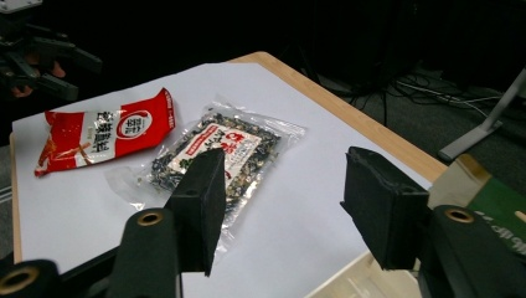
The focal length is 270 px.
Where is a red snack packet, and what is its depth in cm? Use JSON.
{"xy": [93, 137], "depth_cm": 45.8}
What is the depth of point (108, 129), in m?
0.47
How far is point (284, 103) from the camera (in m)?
0.54
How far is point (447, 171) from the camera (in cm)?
21.6
